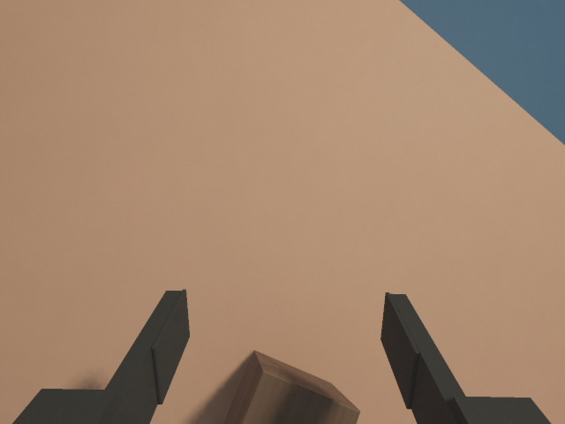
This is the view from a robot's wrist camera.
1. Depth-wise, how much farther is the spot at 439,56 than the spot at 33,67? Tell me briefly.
Approximately 3.4 cm.
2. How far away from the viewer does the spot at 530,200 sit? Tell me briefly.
Depth: 18.9 cm.
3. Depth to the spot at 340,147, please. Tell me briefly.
About 17.8 cm.
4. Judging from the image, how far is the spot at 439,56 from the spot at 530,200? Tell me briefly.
Close to 8.9 cm.
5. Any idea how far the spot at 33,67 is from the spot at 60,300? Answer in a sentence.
It comes to 10.3 cm.
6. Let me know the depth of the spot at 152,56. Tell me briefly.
About 17.2 cm from the camera.
